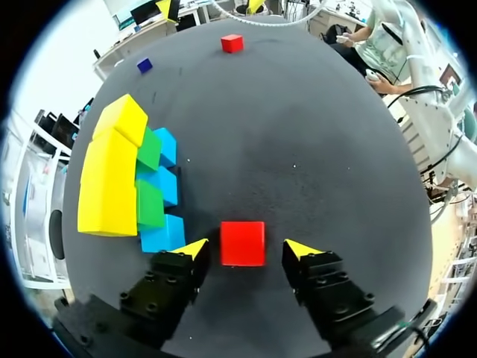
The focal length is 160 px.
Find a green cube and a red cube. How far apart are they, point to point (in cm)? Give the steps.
Green cube: at (151, 218), depth ~ 9.0 cm
Red cube: at (242, 238), depth ~ 10.1 cm
Offset across the image ~ 6.3 cm
Depth offset = 10.1 - 9.0 = 1.1 cm
Distance = sqrt(offset across the image**2 + depth offset**2) = sqrt(6.3**2 + 1.1**2) = 6.4 cm
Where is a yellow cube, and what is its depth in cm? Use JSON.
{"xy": [123, 115], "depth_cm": 7.3}
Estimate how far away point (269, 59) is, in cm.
20.5
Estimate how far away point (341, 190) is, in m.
0.132
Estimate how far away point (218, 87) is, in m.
0.186
